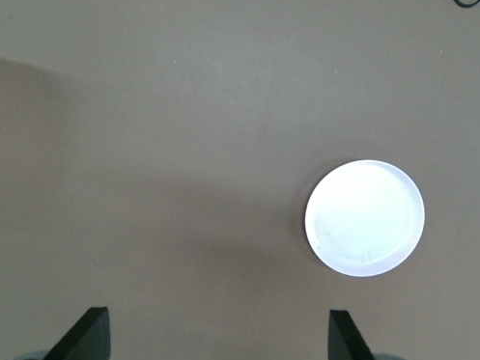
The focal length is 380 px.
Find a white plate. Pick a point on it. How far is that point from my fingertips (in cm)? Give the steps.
Where the fingertips would meet: pixel (223, 318), depth ~ 16.4 cm
White plate: pixel (364, 217), depth ~ 59.1 cm
Forward = object depth - fingertip depth = 59.1 - 16.4 = 42.7 cm
Right of the fingertips ~ 19.6 cm
Down from the fingertips ~ -0.5 cm
Distance = sqrt(forward**2 + right**2 + down**2) = sqrt(42.7**2 + 19.6**2 + (-0.5)**2) = 47.0 cm
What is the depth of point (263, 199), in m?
0.591
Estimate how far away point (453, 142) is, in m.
0.578
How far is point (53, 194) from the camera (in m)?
0.591
